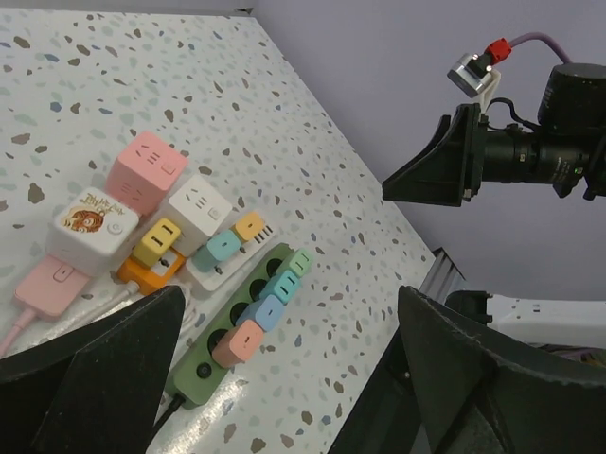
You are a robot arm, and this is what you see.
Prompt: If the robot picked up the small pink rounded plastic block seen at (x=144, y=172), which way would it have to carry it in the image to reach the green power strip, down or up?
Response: down

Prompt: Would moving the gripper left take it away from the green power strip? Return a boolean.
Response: false

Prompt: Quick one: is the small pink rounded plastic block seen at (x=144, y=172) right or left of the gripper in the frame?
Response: left

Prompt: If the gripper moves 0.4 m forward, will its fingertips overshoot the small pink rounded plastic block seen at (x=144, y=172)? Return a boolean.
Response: true

